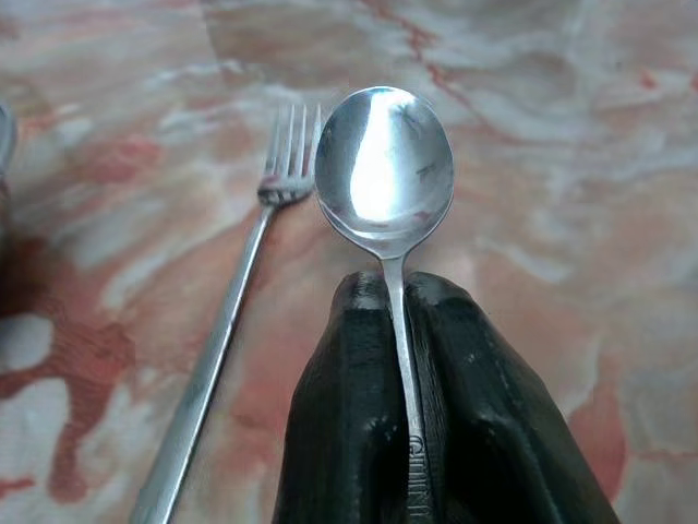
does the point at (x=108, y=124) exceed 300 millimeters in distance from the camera no
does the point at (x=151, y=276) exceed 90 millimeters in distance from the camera yes
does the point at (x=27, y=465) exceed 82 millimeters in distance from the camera yes
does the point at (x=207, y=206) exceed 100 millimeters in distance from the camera yes
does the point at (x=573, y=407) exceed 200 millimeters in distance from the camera no
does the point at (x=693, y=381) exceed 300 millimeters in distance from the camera no
